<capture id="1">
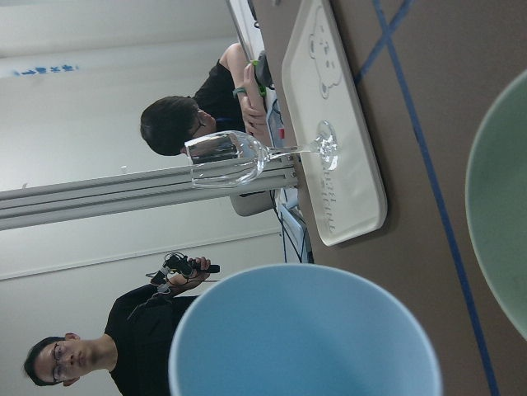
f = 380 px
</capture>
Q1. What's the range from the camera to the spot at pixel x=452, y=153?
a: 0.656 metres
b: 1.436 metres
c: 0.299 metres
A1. c

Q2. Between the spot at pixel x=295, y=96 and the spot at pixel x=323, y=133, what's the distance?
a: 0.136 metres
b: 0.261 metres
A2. a

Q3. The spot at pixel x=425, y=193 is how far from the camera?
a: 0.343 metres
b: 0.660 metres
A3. a

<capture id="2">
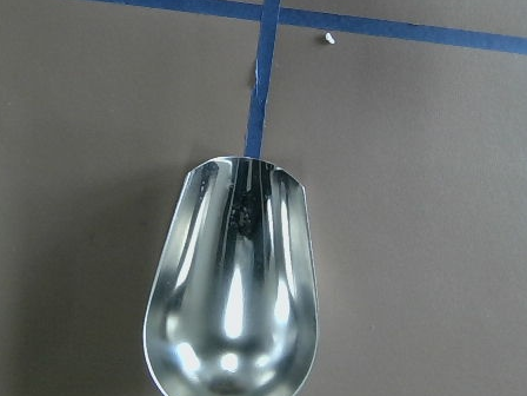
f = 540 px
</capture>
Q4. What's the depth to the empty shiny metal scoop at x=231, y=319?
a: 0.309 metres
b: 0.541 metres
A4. a

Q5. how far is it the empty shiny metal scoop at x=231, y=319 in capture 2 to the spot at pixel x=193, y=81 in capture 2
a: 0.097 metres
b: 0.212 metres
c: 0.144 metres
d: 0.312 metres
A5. c

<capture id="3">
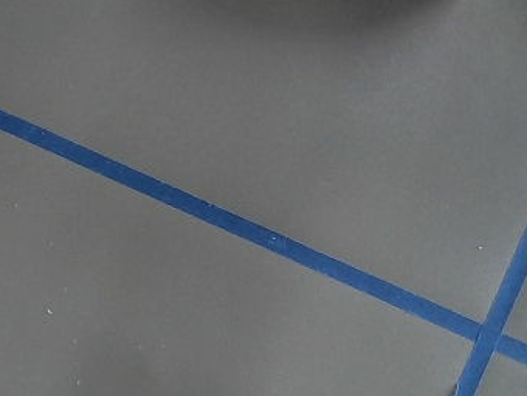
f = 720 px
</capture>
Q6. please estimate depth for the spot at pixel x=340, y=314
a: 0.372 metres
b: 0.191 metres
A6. a

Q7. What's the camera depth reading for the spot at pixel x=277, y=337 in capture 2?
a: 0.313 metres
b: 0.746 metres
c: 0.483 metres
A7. a

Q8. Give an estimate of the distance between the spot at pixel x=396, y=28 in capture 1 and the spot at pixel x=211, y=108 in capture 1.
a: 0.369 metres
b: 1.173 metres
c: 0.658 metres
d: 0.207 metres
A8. b

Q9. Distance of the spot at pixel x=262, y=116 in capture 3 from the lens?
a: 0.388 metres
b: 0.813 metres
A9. a

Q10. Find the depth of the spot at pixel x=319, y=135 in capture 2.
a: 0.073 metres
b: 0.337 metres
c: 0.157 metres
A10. b

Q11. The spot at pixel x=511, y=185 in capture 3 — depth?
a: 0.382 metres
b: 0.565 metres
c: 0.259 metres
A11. a

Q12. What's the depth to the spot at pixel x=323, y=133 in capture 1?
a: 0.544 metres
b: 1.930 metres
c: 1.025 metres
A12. a

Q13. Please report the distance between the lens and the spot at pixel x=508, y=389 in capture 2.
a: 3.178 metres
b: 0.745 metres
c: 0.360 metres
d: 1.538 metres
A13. c

